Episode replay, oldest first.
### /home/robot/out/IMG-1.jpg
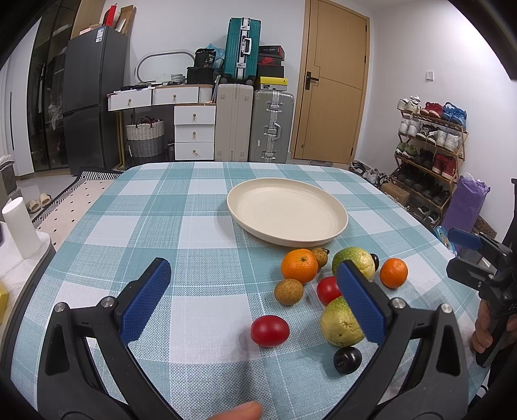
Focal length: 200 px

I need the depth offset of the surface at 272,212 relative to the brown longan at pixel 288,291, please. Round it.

18 centimetres

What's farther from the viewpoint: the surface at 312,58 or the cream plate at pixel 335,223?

the surface at 312,58

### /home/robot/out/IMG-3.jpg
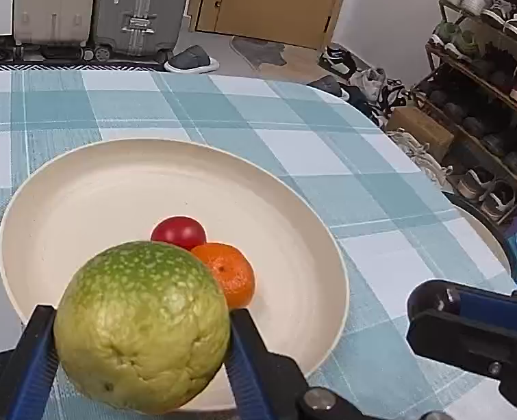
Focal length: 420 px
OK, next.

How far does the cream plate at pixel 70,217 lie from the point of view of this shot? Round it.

26 centimetres

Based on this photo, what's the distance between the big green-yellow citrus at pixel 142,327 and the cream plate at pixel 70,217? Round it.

19 centimetres

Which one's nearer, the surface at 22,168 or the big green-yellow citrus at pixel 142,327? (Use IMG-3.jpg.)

the big green-yellow citrus at pixel 142,327

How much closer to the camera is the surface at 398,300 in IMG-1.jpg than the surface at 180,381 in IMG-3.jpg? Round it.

4 centimetres

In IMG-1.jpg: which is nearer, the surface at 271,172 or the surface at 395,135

the surface at 271,172

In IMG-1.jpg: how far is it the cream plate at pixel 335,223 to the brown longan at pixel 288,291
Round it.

19 centimetres

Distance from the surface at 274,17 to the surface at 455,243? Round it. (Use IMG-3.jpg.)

223 centimetres

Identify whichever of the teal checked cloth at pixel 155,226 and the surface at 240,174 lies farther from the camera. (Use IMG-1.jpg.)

the surface at 240,174

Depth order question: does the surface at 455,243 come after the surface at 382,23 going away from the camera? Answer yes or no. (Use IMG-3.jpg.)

no

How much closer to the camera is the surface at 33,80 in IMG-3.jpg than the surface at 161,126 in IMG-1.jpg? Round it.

122 centimetres

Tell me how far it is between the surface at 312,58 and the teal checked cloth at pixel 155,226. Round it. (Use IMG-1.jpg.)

243 centimetres

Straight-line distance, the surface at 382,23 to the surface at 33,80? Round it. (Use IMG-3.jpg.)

235 centimetres

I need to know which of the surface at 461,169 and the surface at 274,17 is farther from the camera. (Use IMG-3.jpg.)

the surface at 274,17

